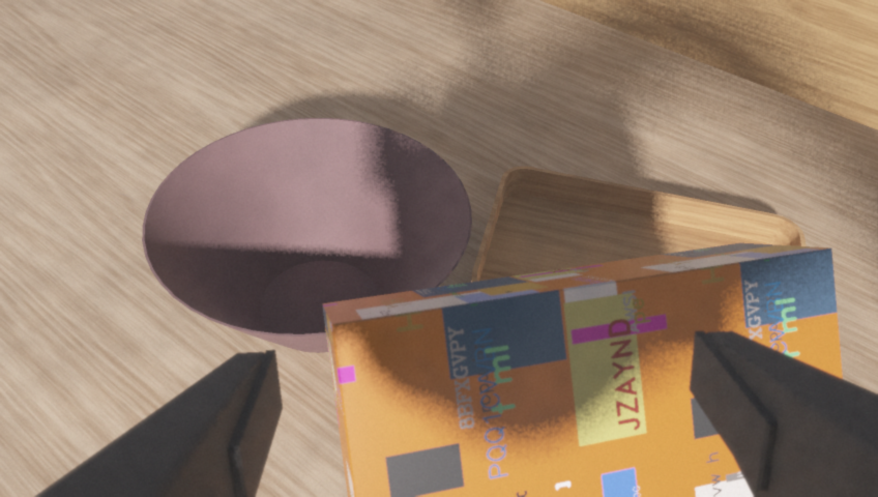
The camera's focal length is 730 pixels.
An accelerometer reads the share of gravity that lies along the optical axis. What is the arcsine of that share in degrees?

44

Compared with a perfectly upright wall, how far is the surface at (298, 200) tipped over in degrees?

33

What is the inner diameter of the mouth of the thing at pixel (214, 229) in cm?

16.0

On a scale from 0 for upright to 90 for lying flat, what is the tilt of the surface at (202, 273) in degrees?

33

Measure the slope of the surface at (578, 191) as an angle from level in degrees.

90

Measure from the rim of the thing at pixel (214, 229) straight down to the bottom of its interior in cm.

7.1

